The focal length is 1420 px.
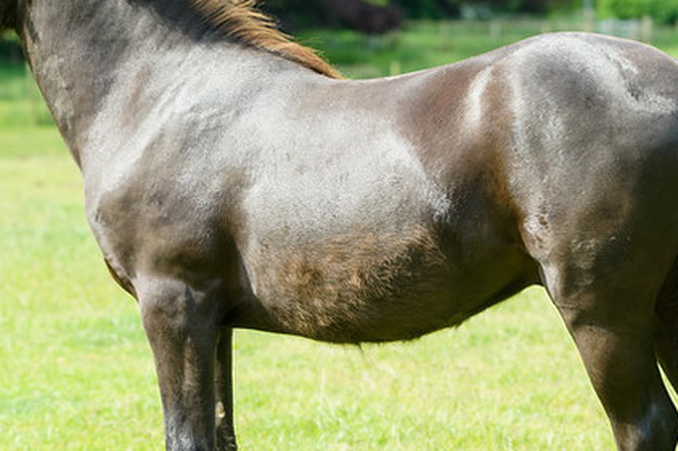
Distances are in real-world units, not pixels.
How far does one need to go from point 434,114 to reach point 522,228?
45 centimetres

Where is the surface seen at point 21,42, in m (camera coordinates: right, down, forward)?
(-1.17, -0.67, 5.26)

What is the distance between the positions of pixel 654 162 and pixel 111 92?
6.12ft

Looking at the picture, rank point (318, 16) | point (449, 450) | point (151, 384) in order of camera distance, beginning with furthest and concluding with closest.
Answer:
point (318, 16) > point (151, 384) > point (449, 450)

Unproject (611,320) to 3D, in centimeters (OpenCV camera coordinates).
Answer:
(82, 28, 425)

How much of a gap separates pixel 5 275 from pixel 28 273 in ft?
0.66

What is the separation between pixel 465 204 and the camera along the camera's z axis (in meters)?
4.32

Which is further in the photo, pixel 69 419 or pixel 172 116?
pixel 69 419

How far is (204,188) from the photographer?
4.56 metres

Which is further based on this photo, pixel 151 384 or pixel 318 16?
pixel 318 16

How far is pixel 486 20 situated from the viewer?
2042 inches

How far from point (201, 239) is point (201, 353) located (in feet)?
1.20

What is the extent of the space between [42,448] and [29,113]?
22.7 m

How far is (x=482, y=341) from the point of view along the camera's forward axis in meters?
9.38

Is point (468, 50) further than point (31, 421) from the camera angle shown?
Yes

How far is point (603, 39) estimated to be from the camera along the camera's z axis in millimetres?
4457

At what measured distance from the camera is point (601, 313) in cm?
424

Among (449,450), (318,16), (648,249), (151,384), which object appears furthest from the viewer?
(318,16)

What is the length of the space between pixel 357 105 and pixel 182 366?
101cm

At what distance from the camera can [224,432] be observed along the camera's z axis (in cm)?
489

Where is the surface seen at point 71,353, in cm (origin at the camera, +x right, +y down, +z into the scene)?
(-171, 82, 904)

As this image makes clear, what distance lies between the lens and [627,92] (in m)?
4.23

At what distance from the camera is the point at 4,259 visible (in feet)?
39.9
